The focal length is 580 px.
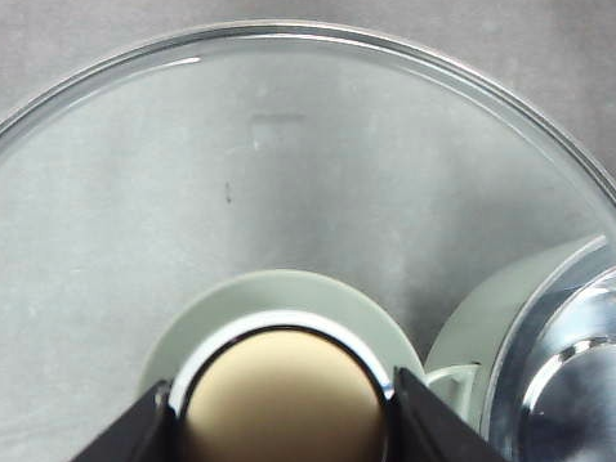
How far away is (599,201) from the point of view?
182 mm

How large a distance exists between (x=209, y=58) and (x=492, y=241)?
0.965ft

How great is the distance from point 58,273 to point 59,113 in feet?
0.858

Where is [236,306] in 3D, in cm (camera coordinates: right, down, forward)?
(-1.4, 1.5, 11.4)

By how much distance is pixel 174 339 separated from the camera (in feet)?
0.394

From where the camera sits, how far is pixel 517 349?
278mm

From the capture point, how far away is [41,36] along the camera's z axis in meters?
0.450

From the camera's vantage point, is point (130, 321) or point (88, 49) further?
point (88, 49)

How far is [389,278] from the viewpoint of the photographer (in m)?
0.412

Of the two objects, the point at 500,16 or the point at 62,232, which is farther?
the point at 500,16

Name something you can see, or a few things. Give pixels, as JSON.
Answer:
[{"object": "glass lid", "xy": [251, 200]}]

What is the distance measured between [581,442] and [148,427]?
0.296 meters

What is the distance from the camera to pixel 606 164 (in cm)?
43.6

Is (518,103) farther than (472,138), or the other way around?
(472,138)

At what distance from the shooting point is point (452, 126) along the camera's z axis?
0.442 m

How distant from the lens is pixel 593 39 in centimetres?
46.2

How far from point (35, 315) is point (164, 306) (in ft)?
0.288

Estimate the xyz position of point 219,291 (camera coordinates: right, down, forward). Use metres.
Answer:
(-0.018, 0.012, 0.119)
